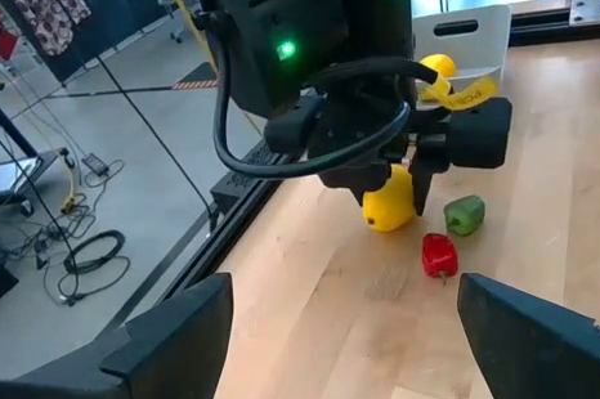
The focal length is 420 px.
Can you tell me which way the gripper should slide sideways to line up with the green pepper at [465, 210]?
A: right
B: left

A

right or left: to end up in the horizontal centre of the frame, which way does the red pepper at [439, 247] move?
A: left
B: right

A

Would you say my fingertips are to the right of the yellow fruit at [388, 202]?
A: Yes
B: No

B

